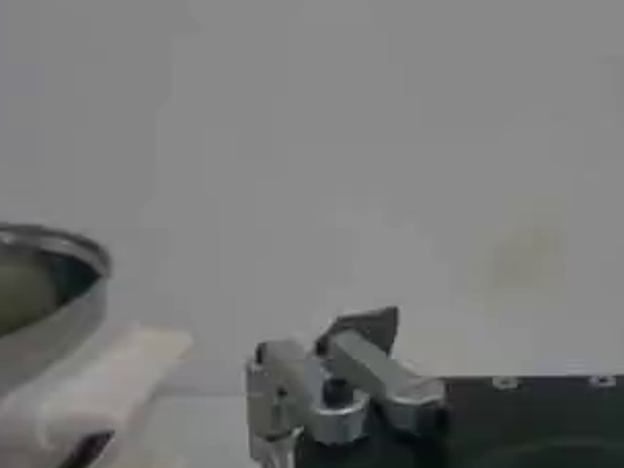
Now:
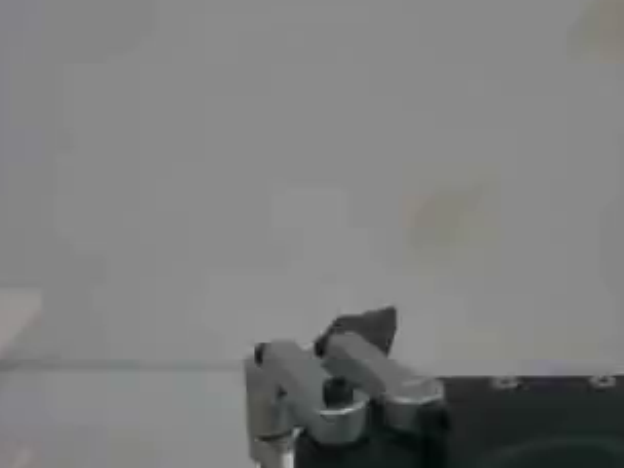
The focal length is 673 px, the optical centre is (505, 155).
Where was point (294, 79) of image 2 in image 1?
[390, 142]
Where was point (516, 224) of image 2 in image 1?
[590, 263]
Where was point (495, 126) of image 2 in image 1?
[567, 175]
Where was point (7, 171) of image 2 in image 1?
[162, 230]
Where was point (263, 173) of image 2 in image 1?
[367, 224]
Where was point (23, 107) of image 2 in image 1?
[174, 177]
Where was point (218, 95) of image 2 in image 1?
[328, 159]
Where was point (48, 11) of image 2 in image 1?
[193, 97]
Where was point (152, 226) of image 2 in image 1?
[276, 273]
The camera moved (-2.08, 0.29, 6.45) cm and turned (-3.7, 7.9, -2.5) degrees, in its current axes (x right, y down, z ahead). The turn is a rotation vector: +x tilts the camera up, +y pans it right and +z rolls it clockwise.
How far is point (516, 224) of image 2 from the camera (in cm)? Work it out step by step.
Match in image 1: (590, 263)
Lens distortion: small
Without the rotation = (590, 263) rotated by (3.7, -7.9, 2.5) degrees = (493, 220)
Shift in x = 493 - 516 = -23 px
Pixels from centre = 493 - 505 = -12 px
Depth = (focal length * move right - pixels from centre * move ahead) / shift = (673 * (-2.08) - (-12) * 6.45) / (-23) = (-1399.84 - (-77.4)) / (-23) = -1322.44 / (-23) = 57.5 cm
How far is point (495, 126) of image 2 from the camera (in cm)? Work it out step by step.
Match in image 1: (567, 175)
Lens distortion: small
Without the rotation = (567, 175) rotated by (3.7, -7.9, 2.5) degrees = (474, 132)
Shift in x = 474 - 495 = -21 px
Pixels from centre = 474 - 505 = -31 px
Depth = (focal length * move right - pixels from centre * move ahead) / shift = (673 * (-2.08) - (-31) * 6.45) / (-21) = (-1399.84 - (-199.95)) / (-21) = -1199.89 / (-21) = 57.1 cm
